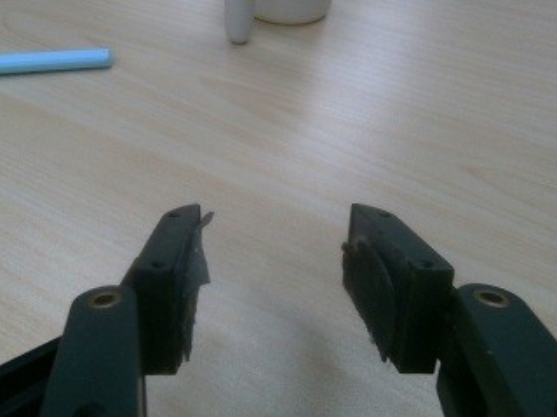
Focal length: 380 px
How long would a straight line from the spot at [28, 370] to the spot at [47, 54] be? Answer in inches. Answer in JSON.
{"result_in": 7.9}
How long would a straight line from the spot at [218, 332] to the spot at [404, 103] be? Answer in inches. Answer in JSON.
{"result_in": 6.4}
How long would a straight line from the spot at [496, 190] to the spot at [369, 353] be? Answer in inches. Answer in JSON.
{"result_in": 4.1}
How much distance separates the camera from the spot at [25, 231]? Answer in inches. Answer in JSON.
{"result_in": 5.3}
